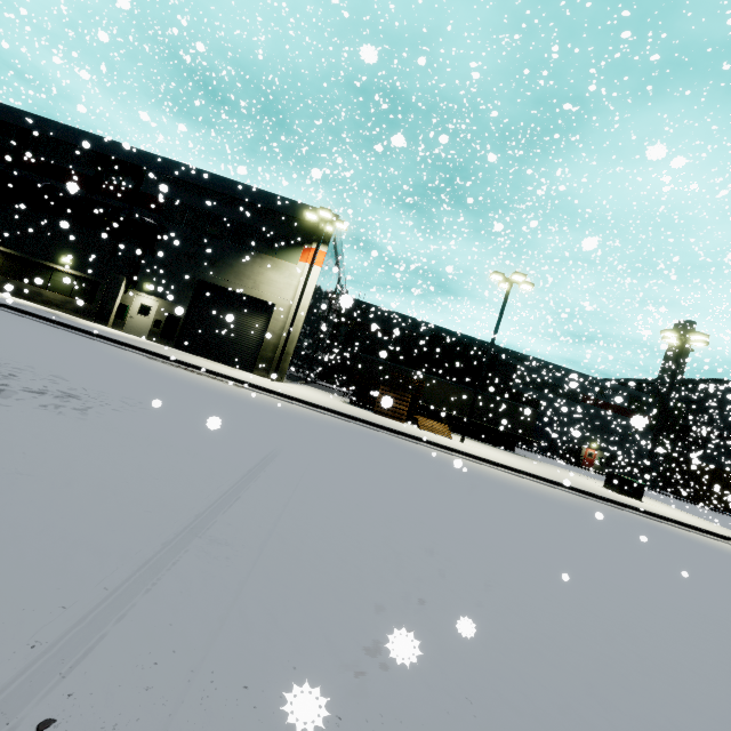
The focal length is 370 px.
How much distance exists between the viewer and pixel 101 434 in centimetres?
509

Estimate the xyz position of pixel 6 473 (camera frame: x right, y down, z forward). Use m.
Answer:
(-3.32, 1.00, 3.38)

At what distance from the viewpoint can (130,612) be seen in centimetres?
228

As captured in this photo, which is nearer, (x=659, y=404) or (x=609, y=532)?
(x=609, y=532)

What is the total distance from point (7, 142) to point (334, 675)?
1322 inches

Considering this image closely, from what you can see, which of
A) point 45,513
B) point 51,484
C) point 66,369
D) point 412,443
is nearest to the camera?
point 45,513

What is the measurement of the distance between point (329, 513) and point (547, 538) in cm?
493

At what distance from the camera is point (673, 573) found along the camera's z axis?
25.2 ft

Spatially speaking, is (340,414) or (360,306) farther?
(360,306)

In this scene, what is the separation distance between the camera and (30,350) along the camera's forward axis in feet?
30.3

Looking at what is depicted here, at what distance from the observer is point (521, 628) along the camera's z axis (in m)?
3.55

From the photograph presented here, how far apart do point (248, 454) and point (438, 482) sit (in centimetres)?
496

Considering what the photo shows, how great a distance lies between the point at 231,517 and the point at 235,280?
2091 centimetres

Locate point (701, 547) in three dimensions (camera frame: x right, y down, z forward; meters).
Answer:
(11.55, 6.25, 12.55)

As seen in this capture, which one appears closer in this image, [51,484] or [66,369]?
[51,484]

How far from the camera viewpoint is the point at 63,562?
8.20ft

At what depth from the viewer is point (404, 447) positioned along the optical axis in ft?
44.4

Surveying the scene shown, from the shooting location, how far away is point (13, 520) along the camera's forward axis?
2.79m

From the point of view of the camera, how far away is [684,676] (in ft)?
12.0

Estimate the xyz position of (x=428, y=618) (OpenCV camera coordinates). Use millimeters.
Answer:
(562, 2243, 3240)

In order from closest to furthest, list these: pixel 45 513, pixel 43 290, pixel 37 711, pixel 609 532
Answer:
pixel 37 711
pixel 45 513
pixel 609 532
pixel 43 290

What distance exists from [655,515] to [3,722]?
21267mm

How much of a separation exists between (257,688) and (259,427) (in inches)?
277
